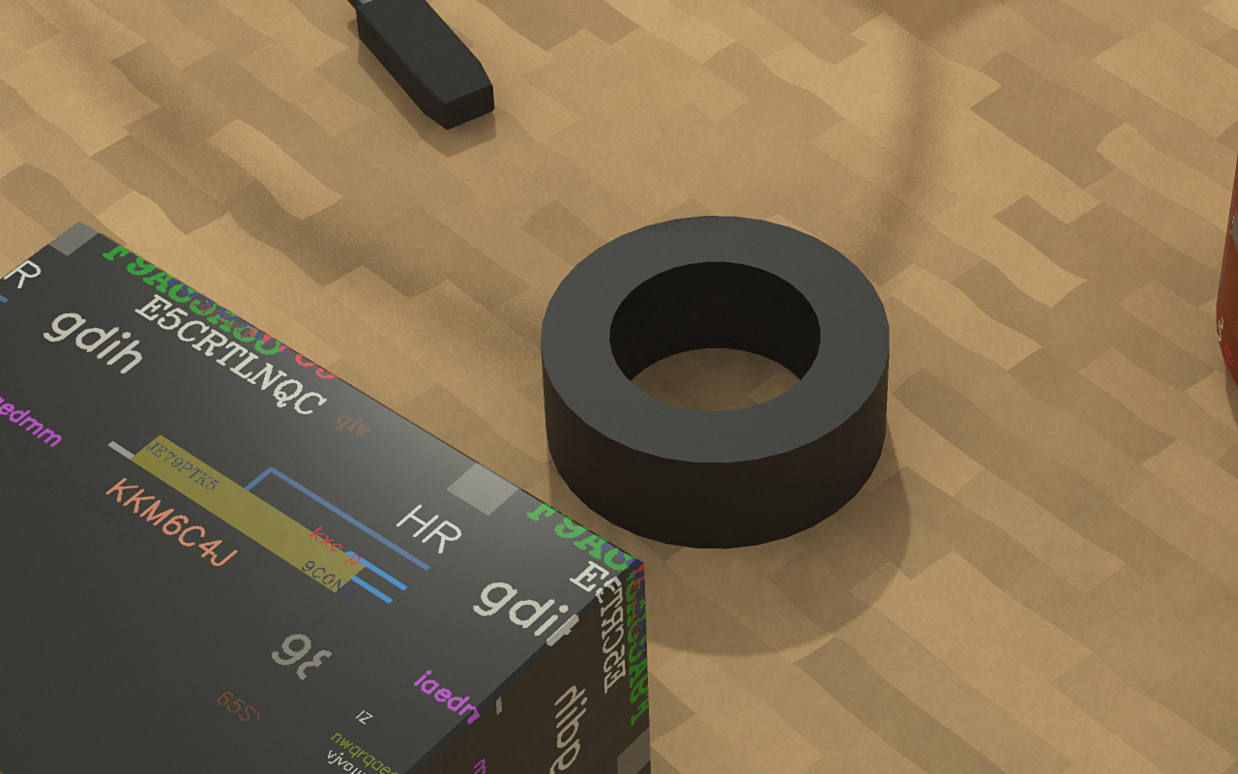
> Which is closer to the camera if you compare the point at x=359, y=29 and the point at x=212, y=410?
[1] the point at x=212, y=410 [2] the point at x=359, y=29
[1] the point at x=212, y=410
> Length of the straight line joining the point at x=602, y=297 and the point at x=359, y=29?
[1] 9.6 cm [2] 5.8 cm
[1] 9.6 cm
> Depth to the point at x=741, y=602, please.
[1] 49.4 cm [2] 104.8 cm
[1] 49.4 cm
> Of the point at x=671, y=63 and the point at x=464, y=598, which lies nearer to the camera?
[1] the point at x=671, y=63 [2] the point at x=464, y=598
[2] the point at x=464, y=598
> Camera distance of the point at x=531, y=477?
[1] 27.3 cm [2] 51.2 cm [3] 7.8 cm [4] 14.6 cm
[2] 51.2 cm
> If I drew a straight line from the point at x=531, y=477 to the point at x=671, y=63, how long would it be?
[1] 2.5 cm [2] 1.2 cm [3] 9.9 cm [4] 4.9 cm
[3] 9.9 cm
